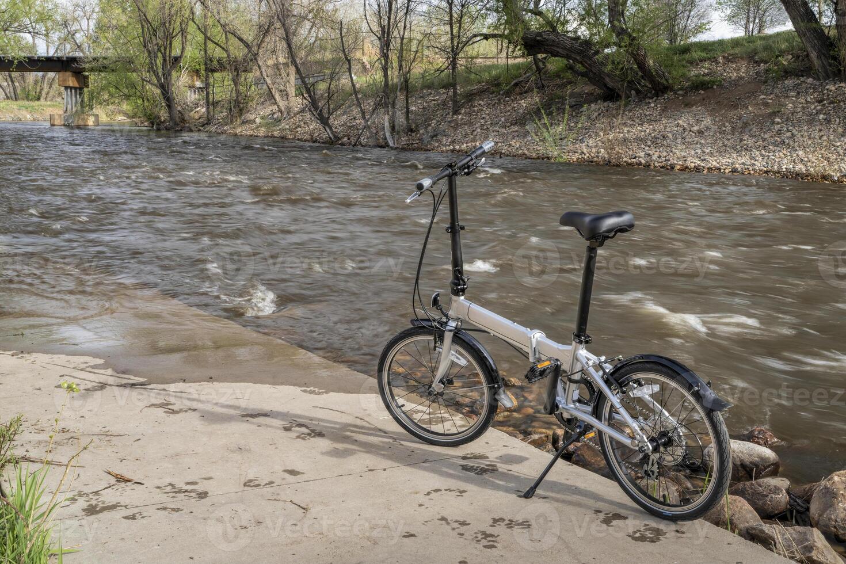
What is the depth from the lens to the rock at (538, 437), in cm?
429.7
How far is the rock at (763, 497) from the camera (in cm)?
349.0
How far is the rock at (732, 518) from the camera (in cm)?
320.3
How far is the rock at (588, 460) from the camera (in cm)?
388.9
